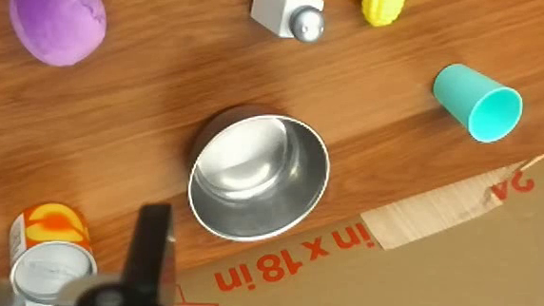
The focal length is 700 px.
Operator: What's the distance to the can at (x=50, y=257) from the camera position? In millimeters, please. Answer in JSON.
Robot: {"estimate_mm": 532}
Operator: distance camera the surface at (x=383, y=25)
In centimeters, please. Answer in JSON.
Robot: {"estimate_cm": 55.3}
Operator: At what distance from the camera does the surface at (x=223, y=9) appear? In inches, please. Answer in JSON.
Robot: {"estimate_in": 20.6}
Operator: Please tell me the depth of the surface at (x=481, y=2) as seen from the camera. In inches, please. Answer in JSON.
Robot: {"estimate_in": 23.3}
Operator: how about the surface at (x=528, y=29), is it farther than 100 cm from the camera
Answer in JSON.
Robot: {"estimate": false}
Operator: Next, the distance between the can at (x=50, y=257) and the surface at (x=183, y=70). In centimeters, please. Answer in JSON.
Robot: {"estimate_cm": 17.7}
